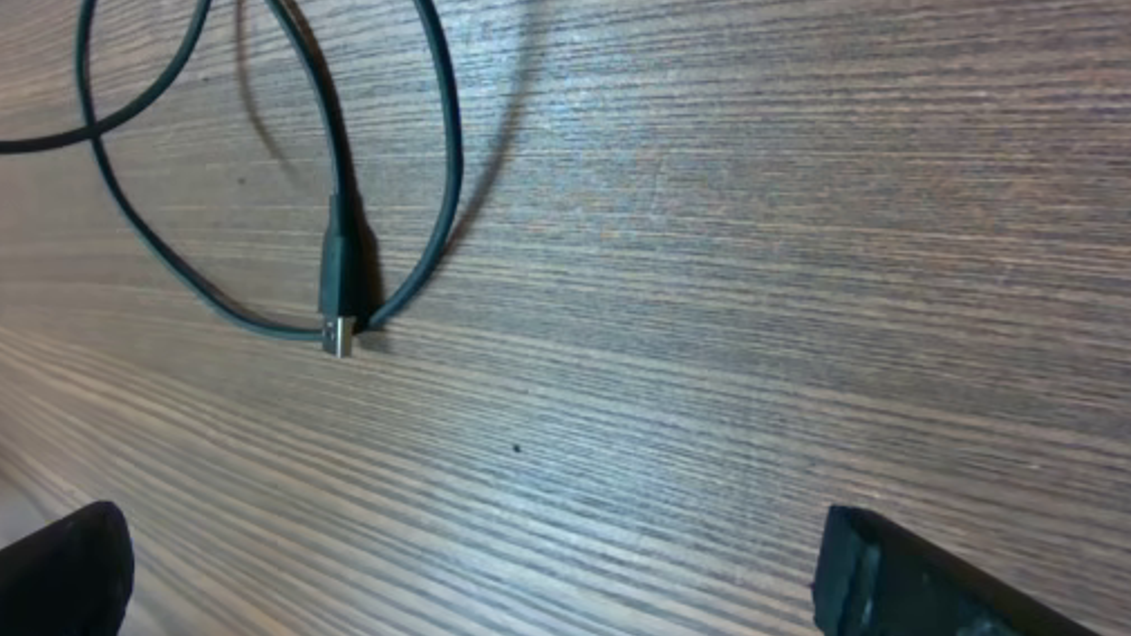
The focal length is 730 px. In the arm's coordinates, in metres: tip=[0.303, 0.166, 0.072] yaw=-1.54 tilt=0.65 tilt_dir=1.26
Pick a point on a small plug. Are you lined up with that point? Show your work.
Small plug: at (346, 265)
Spot straight below the gripper: (709, 365)
Gap right in the picture ≈ -0.109 m
Gap up in the picture ≈ 0.010 m
Picture right, in the arm's axes = (cos(yaw), sin(yaw)) = (cos(-1.54), sin(-1.54)) = (0.031, -1.000)
Picture up, in the arm's axes = (-sin(yaw), cos(yaw)) = (1.000, 0.031)
Move = gap right * picture right + gap up * picture up = -0.109 * (0.031, -1.000) + 0.010 * (1.000, 0.031) = (0.007, 0.109) m
New position = tip + move = (0.303, 0.166) + (0.007, 0.109) = (0.310, 0.275) m
Length of the move = sqrt(0.007^2 + 0.109^2) = 0.109 m
Lined up (within 0.02 m)? 0.109 >= 0.02, so no
